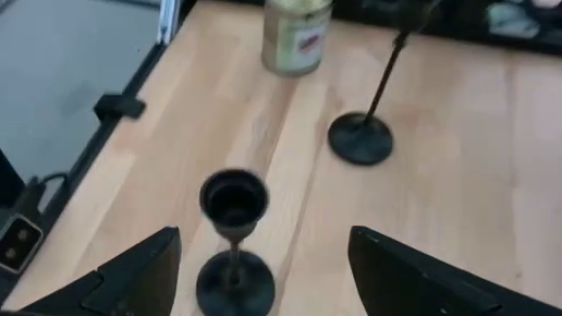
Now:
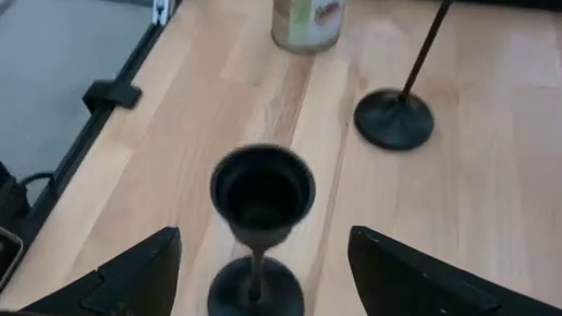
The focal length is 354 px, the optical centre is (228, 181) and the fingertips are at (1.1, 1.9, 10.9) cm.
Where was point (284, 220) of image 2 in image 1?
[249, 222]
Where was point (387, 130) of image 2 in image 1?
[354, 147]
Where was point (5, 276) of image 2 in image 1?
[28, 259]
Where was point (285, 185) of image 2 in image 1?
[251, 197]
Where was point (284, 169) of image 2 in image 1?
[250, 187]
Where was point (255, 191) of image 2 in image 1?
[230, 200]
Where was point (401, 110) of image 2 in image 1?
[366, 131]
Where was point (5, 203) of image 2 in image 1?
[29, 197]
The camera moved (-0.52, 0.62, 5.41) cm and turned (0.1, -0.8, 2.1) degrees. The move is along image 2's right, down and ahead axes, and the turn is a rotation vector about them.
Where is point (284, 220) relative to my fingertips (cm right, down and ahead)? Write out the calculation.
In image 1: (249, 222)
Lens distortion: small
Without the rotation = (249, 222) rotated by (-0.1, 0.8, -2.1) degrees = (255, 222)
Disparity in x = 255 - 284 = -29 px
Pixels from centre = 255 - 228 = 27 px
Depth = (focal length * move right - pixels from centre * move ahead) / disparity = (354 * (-0.52) - 27 * 5.41) / (-29) = (-184.08 - 146.07) / (-29) = -330.15 / (-29) = 11.4 cm
Right of the camera = (x - centre x) * depth / focal length = (284 - 228) * 11.4 / 354 = 1.8 cm
Down from the camera = (y - centre y) * depth / focal length = (220 - 181) * 11.4 / 354 = 1.3 cm
Offset = (right, down, depth) - fingertips = (1.8, 1.3, 11.4) - (1.1, 1.9, 10.9) = (0.7, -0.6, 0.5) cm
Would the fingertips close on that exact spot? maybe
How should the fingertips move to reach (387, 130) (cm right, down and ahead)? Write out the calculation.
In image 1: (354, 147)
Lens distortion: small
Without the rotation = (354, 147) rotated by (-0.1, 0.8, -2.1) degrees = (358, 143)
Disparity in x = 358 - 387 = -29 px
Pixels from centre = 358 - 228 = 130 px
Depth = (focal length * move right - pixels from centre * move ahead) / disparity = (354 * (-0.52) - 130 * 5.41) / (-29) = (-184.08 - 703.3) / (-29) = -887.38 / (-29) = 30.6 cm
Right of the camera = (x - centre x) * depth / focal length = (387 - 228) * 30.6 / 354 = 13.7 cm
Down from the camera = (y - centre y) * depth / focal length = (130 - 181) * 30.6 / 354 = -4.4 cm
Offset = (right, down, depth) - fingertips = (13.7, -4.4, 30.6) - (1.1, 1.9, 10.9) = (12.6, -6.3, 19.7) cm
Would the fingertips close on that exact spot? no
